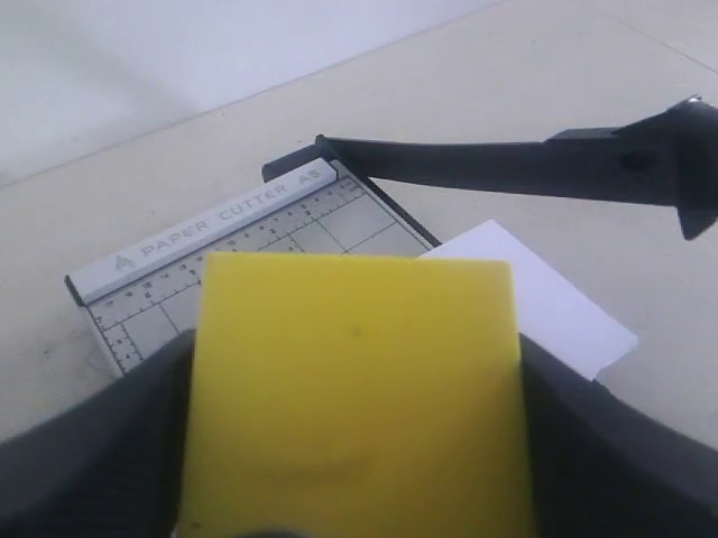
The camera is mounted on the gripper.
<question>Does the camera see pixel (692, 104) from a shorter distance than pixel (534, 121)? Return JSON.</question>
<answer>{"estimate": true}</answer>
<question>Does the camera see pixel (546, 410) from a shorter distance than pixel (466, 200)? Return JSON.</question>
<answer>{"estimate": true}</answer>
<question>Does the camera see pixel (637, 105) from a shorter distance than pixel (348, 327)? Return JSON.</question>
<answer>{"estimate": false}</answer>
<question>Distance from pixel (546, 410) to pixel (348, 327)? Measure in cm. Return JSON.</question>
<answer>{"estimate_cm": 3.7}</answer>
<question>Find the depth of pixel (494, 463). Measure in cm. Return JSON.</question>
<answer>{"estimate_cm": 9.7}</answer>
